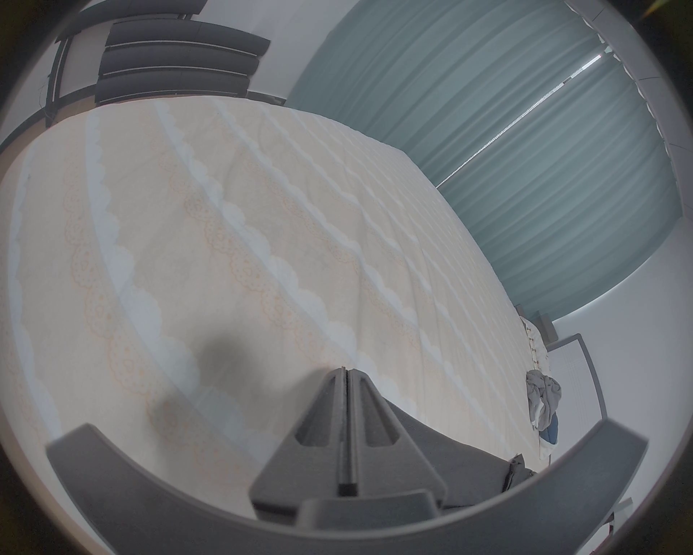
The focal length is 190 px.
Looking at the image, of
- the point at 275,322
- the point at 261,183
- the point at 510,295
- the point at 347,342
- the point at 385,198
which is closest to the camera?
the point at 275,322

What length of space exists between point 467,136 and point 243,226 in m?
1.64

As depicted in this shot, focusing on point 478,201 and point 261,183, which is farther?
point 478,201

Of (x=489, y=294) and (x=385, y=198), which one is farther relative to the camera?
(x=489, y=294)

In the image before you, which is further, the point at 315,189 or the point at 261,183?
the point at 315,189

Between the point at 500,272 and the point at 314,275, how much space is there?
180.0cm

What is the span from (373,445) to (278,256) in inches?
4.57

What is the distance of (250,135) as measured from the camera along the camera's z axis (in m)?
0.17

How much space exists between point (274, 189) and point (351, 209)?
0.313 feet

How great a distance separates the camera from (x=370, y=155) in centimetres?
42.8

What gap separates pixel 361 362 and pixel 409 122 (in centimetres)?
169.6

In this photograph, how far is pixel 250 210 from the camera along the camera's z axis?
12.6cm

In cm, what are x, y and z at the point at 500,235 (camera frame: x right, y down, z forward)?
(122.7, -33.6, 119.5)

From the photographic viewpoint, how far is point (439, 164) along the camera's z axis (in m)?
1.19

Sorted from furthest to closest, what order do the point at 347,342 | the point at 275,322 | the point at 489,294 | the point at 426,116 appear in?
the point at 426,116 → the point at 489,294 → the point at 347,342 → the point at 275,322

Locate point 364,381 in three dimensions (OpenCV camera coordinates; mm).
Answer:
(9, 49, 81)

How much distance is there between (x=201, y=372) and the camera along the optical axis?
0.07m

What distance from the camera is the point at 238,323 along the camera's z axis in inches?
3.45

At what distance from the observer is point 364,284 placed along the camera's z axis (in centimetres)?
16.3

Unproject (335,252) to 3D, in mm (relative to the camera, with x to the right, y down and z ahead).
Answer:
(-7, -22, 161)

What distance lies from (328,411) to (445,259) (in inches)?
14.87

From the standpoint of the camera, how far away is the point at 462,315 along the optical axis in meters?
0.28

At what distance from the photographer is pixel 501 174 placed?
1.00m
